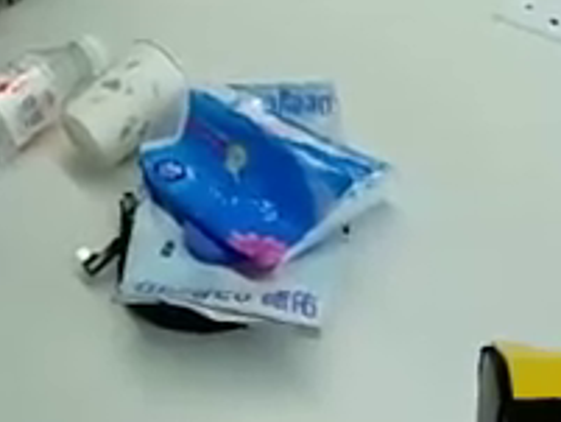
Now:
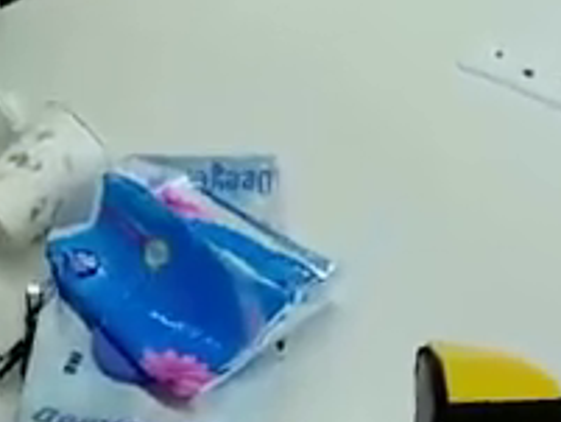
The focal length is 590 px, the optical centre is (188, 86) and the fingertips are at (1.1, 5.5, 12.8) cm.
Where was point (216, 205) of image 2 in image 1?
[284, 124]
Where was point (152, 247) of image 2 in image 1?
[232, 152]
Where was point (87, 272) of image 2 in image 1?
[176, 177]
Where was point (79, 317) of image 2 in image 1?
[170, 214]
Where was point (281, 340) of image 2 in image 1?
[346, 226]
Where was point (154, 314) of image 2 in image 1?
[237, 204]
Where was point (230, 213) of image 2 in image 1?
[297, 130]
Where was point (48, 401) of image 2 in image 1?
[149, 275]
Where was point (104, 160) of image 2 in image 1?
[186, 86]
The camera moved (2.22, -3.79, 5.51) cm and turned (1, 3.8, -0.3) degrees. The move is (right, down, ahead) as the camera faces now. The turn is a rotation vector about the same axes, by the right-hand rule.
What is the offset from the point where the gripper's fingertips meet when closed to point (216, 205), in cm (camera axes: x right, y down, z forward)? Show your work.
Same point in image 1: (284, 124)
Lens distortion: small
Without the rotation = (284, 124) rotated by (-1, -3.8, 0.3) degrees = (244, 134)
Parallax in y = 134 − 205 = -71 px
Pixels from centre = 134 − 86 = 48 px
Depth = (focal length × move down − pixels from centre × move ahead) / parallax = (590 × (-3.79) − 48 × 5.51) / (-71) = (-2236.1 − 264.48) / (-71) = -2500.58 / (-71) = 35.2 cm
Right of the camera = (x − centre x) × depth / focal length = (216 − 188) × 35.2 / 590 = 1.7 cm
Down from the camera = (y − centre y) × depth / focal length = (205 − 86) × 35.2 / 590 = 7.1 cm
From the fingertips = (right, down, depth) − fingertips = (1.7, 7.1, 35.2) − (1.1, 5.5, 12.8) = (0.6, 1.6, 22.4) cm
Between the fingers? no
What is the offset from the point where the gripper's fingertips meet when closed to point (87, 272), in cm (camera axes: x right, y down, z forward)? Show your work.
Same point in image 1: (176, 177)
Lens distortion: too large to triangulate
Depth by eye ≈ 30.3 cm
Right of the camera ≈ -5.4 cm
Down from the camera ≈ 10.0 cm
From the fingertips = (right, down, depth) − fingertips = (-5.4, 10.0, 30.3) − (1.1, 5.5, 12.8) = (-6.5, 4.5, 17.5) cm
Between the fingers? no
